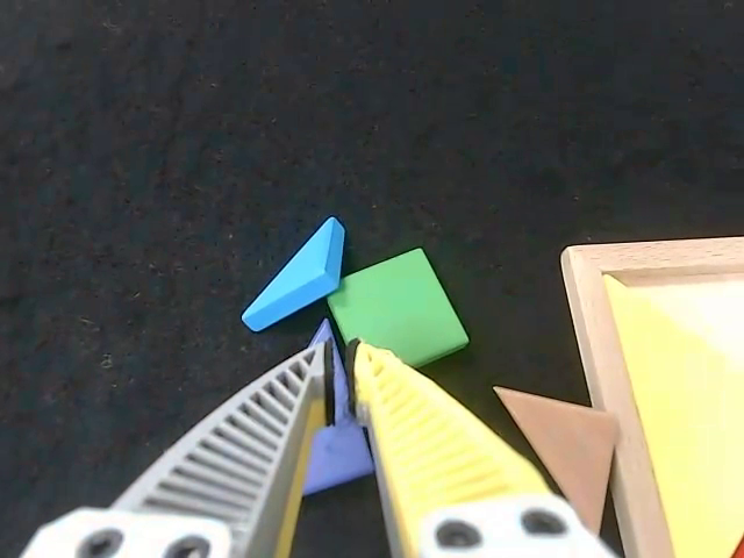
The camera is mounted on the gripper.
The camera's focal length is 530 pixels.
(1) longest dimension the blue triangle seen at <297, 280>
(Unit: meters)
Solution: 0.039 meters end to end.
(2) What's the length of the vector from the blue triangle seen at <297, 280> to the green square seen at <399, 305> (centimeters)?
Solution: About 3.3 centimeters.
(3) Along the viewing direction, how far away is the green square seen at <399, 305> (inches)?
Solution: 6.6 inches, roughly.
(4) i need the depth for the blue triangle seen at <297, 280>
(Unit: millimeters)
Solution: 165 millimeters.
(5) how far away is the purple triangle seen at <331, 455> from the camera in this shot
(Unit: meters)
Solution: 0.149 meters.
